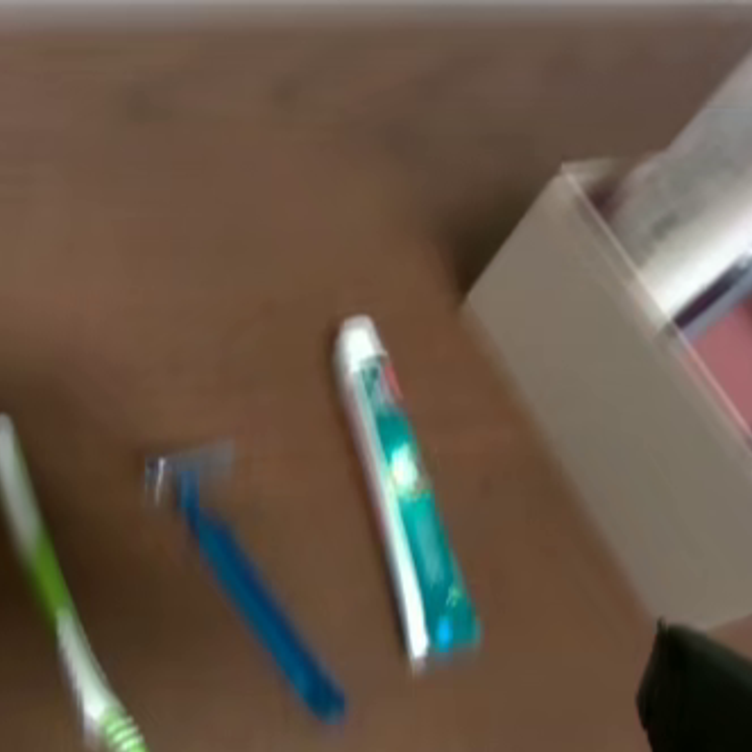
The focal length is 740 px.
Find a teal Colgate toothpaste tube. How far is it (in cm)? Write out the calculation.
Position in the image: (436, 603)
Edges: (372, 495), (429, 480)
Size in the image = sqrt((429 - 372)**2 + (495 - 480)**2) = 59 px
Actual size ~ 2.5 cm
Depth = focal length * actual size / size in the image = 740 * 2.5 / 59 = 31.4 cm
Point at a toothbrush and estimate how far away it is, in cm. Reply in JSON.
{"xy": [107, 723], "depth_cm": 24.0}
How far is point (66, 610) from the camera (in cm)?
25.6
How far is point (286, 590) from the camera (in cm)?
28.9
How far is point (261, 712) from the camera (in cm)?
26.3
